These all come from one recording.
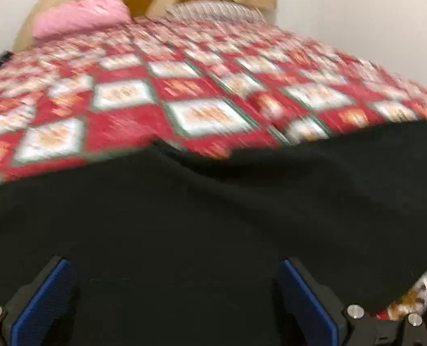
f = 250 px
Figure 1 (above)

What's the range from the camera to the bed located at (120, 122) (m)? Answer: Maybe 0.270 metres.
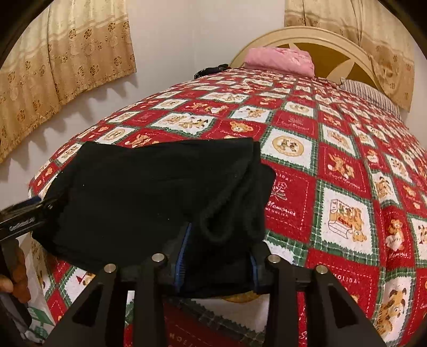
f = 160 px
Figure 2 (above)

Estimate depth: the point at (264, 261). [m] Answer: 0.074 metres, roughly.
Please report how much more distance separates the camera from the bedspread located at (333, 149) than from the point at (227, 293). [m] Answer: 0.123 metres, approximately.
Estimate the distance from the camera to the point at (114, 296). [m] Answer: The point at (114, 296) sits about 0.047 metres away.
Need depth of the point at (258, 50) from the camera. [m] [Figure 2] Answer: 0.988 metres.
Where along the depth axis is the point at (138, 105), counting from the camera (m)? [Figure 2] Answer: 0.459 metres, roughly.
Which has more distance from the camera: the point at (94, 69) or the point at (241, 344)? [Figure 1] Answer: The point at (94, 69) is deeper.
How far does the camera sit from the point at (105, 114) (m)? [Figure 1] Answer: That's 0.285 metres.
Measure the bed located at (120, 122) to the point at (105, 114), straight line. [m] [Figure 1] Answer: Just about 0.034 metres.
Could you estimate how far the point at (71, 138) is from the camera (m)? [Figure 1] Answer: It's about 0.243 metres away.
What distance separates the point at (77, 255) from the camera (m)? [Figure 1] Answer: It's about 0.115 metres away.
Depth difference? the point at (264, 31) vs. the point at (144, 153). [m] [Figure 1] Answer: Roughly 0.849 metres.
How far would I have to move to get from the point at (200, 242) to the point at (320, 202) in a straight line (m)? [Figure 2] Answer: Best guess: 0.140 metres.
